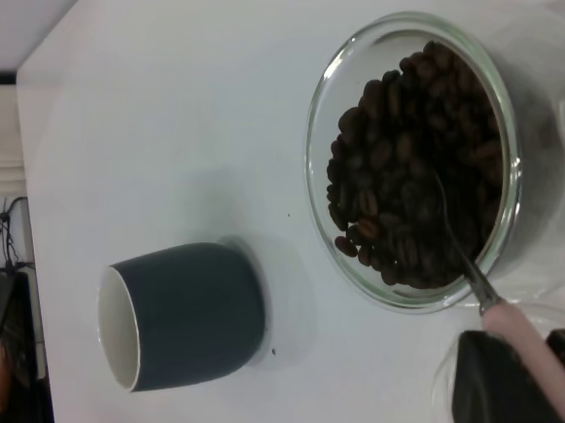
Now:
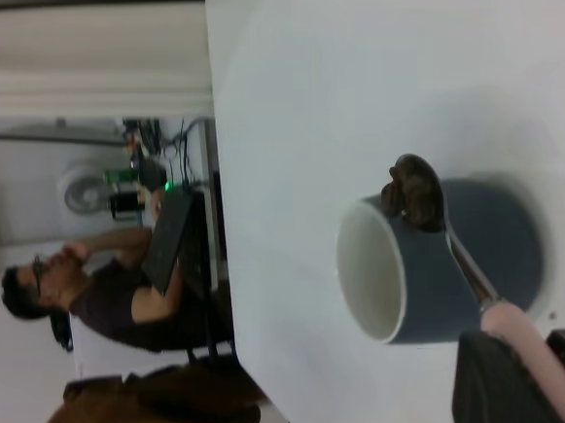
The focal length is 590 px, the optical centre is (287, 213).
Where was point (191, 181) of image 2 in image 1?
[14, 262]
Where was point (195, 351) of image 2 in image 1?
out of view
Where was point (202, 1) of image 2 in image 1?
[13, 84]
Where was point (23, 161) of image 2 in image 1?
out of view
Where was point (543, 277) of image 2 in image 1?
[266, 321]
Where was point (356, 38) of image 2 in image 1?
[134, 126]
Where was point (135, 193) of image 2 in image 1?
out of view
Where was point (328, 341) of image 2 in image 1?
[129, 408]
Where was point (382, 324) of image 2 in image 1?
[131, 373]
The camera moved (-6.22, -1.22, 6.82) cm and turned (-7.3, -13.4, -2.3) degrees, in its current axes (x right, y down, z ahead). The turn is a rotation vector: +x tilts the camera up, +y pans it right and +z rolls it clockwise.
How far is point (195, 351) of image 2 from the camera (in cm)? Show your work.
Same point in image 1: out of view, so can't triangulate
Depth: about 190.7 cm
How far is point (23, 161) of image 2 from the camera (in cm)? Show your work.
Same point in image 1: out of view, so can't triangulate
Depth: about 253.5 cm
